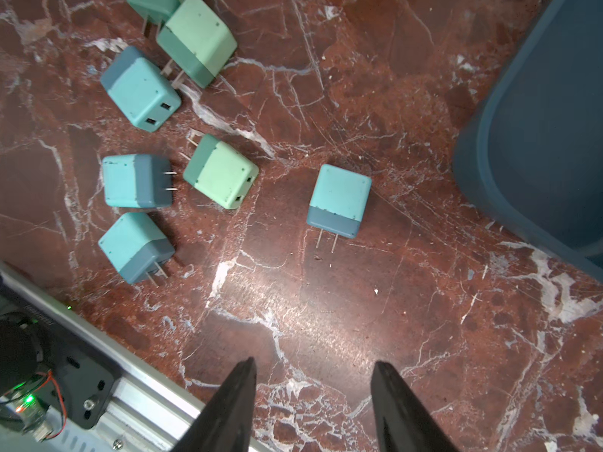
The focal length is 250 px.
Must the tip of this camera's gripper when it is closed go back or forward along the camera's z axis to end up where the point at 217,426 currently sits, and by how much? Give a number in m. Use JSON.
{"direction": "back", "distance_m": 0.031}

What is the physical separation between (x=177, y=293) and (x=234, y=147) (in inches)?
5.49

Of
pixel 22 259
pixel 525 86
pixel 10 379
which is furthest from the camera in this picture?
pixel 22 259

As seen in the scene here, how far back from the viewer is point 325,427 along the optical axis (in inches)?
9.28

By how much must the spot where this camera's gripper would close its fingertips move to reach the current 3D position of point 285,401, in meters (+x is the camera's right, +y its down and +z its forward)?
(-0.019, 0.103, 0.145)

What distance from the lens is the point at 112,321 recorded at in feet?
0.854

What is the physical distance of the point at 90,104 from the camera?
0.244m

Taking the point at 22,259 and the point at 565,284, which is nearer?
the point at 565,284

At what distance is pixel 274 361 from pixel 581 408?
0.859ft

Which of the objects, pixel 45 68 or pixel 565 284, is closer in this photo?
pixel 565 284

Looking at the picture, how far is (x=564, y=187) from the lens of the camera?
18.6 centimetres

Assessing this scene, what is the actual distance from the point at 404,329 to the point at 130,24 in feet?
1.140

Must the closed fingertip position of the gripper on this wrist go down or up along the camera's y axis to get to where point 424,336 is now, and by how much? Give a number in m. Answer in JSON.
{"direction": "down", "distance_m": 0.038}

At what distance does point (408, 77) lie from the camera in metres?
0.201

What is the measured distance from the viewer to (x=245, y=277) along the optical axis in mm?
236

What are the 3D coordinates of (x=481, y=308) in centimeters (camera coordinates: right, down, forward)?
(15.1, 6.5, 20.6)

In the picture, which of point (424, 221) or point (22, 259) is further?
point (22, 259)

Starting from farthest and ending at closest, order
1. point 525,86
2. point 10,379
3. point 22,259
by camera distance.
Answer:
point 22,259
point 10,379
point 525,86

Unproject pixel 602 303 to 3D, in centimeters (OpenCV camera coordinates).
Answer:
(24.0, 5.8, 19.2)

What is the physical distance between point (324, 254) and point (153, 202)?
0.149 metres

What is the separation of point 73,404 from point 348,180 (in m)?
0.334

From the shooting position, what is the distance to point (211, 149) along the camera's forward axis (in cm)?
20.3

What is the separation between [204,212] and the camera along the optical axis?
9.32 inches

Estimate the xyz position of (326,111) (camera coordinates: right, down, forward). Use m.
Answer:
(0.022, -0.089, 0.213)

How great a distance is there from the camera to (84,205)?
25.4 centimetres

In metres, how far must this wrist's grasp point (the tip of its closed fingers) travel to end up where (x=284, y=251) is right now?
0.138

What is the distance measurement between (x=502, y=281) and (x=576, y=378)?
9.6 cm
